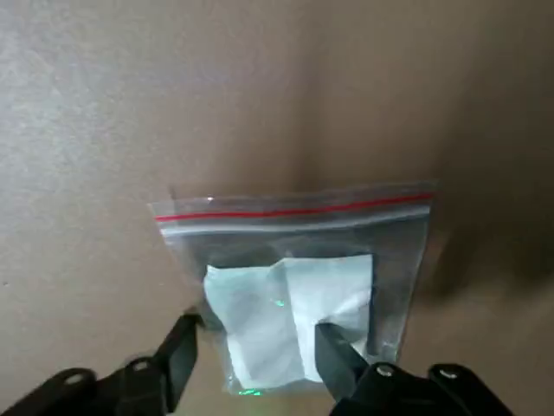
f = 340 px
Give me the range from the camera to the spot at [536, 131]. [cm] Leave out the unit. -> 9.0
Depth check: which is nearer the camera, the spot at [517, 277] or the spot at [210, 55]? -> spot at [210, 55]
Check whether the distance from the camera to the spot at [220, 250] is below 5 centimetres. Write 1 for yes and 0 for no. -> 0
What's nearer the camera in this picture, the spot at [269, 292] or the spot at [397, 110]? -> spot at [397, 110]
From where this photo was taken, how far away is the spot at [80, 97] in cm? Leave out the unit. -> 8.9
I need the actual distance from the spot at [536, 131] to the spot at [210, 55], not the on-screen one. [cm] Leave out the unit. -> 8.8
